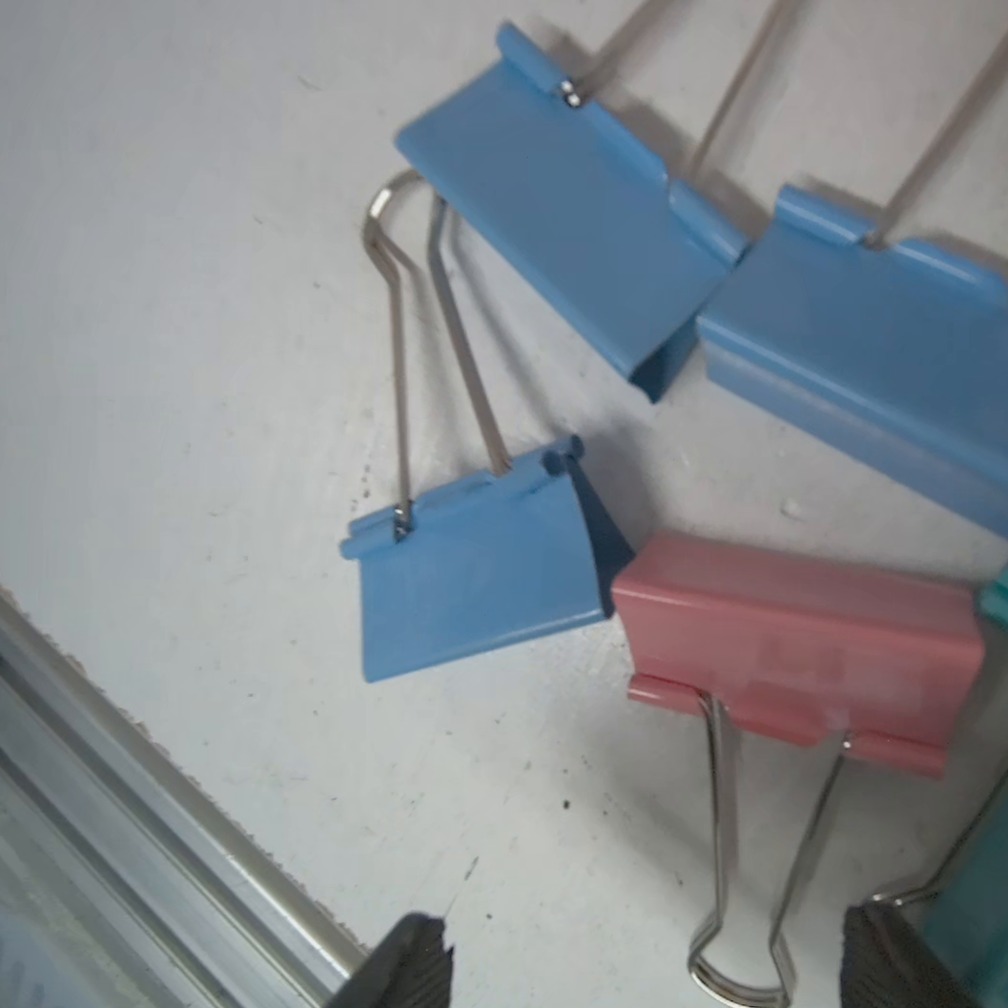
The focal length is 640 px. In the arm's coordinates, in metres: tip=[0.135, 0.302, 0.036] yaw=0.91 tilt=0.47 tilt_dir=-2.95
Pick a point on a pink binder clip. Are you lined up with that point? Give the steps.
Pink binder clip: at (808, 649)
Spot straight below the gripper: (661, 852)
Offset right in the image ≈ 0.023 m
Offset up in the image ≈ 0.041 m
Image right, in the arm's axes = (cos(yaw), sin(yaw)) = (cos(0.91), sin(0.91)) = (0.614, 0.790)
Image up, in the arm's axes = (-sin(yaw), cos(yaw)) = (-0.790, 0.614)
Move = offset right × image right + offset up × image up = 0.023 × (0.614, 0.790) + 0.041 × (-0.790, 0.614) = (-0.018, 0.043) m
New position = tip + move = (0.135, 0.302) + (-0.018, 0.043) = (0.117, 0.345) m
Distance to move = √((-0.018)² + 0.043²) = 0.047 m
Lined up (within 0.02 m)? 0.047 ≥ 0.02, so no
